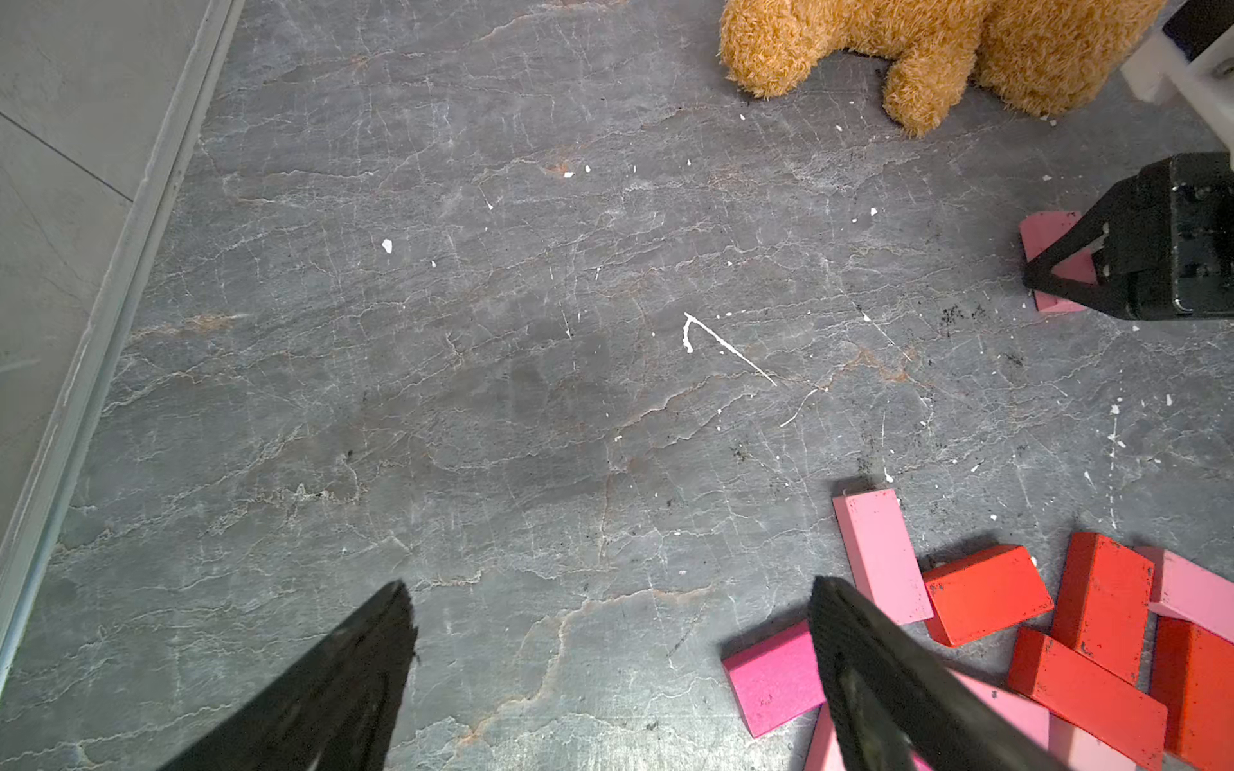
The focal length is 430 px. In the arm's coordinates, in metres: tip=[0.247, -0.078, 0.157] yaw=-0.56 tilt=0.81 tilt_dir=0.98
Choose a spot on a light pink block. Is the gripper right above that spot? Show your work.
Light pink block: at (889, 582)
Where the gripper would land: (607, 567)
Offset right in the picture ≈ 0.141 m
Offset up in the picture ≈ -0.006 m
Picture right, in the arm's axes = (cos(yaw), sin(yaw)) = (cos(-0.56), sin(-0.56)) = (0.847, -0.531)
Picture up, in the arm's axes = (-sin(yaw), cos(yaw)) = (0.531, 0.847)
Move = offset right * picture right + offset up * picture up = 0.141 * (0.847, -0.531) + (-0.006) * (0.531, 0.847) = (0.116, -0.080) m
Goal = tip + move = (0.247, -0.078) + (0.116, -0.080) = (0.363, -0.158) m
Length of the move = sqrt(0.116^2 + (-0.080)^2) = 0.141 m
Lined up (within 0.02 m)? 0.141 >= 0.02, so no
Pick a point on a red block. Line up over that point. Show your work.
Red block: at (987, 592)
Where the gripper would land: (607, 567)
Offset right in the picture ≈ 0.191 m
Offset up in the picture ≈ -0.010 m
Picture right, in the arm's axes = (cos(yaw), sin(yaw)) = (cos(-0.56), sin(-0.56)) = (0.847, -0.531)
Picture up, in the arm's axes = (-sin(yaw), cos(yaw)) = (0.531, 0.847)
Move = offset right * picture right + offset up * picture up = 0.191 * (0.847, -0.531) + (-0.010) * (0.531, 0.847) = (0.156, -0.110) m
Goal = tip + move = (0.247, -0.078) + (0.156, -0.110) = (0.403, -0.188) m
Length of the move = sqrt(0.156^2 + (-0.110)^2) = 0.191 m
Lined up to begin with (within 0.02 m)? 0.191 >= 0.02, so no
